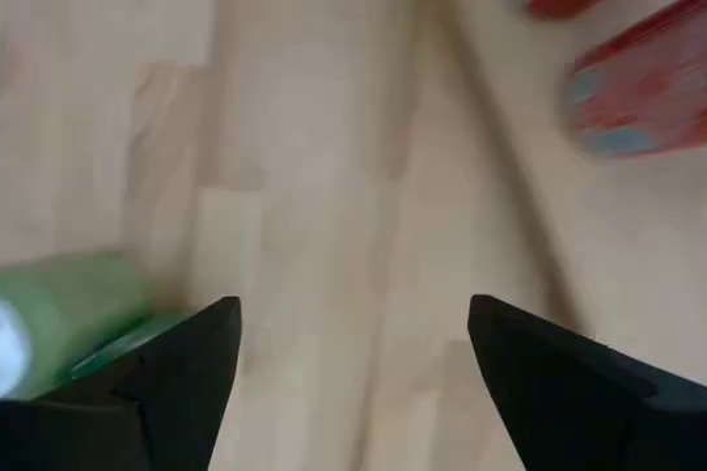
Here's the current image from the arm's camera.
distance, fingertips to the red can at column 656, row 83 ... 16.6 centimetres.
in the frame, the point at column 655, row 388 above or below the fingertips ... Below.
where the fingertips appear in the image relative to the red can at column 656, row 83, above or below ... Below.
